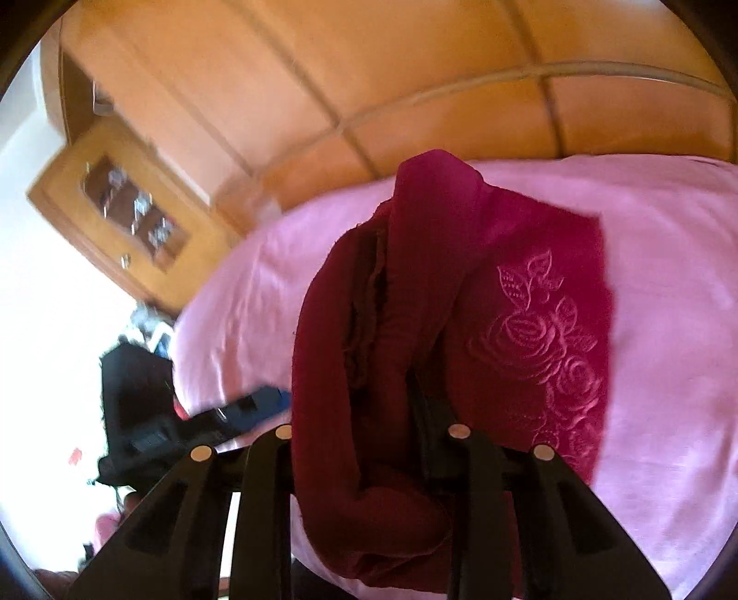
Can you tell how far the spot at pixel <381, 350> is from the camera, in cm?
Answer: roughly 12.2 cm
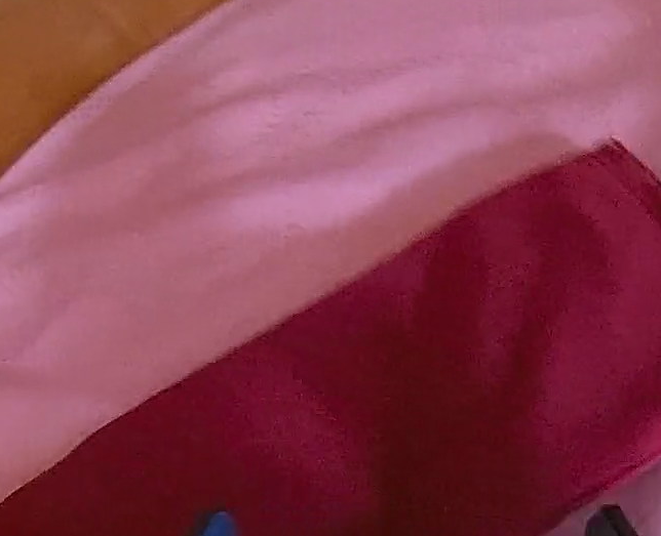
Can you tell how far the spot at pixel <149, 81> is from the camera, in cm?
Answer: roughly 44.4 cm
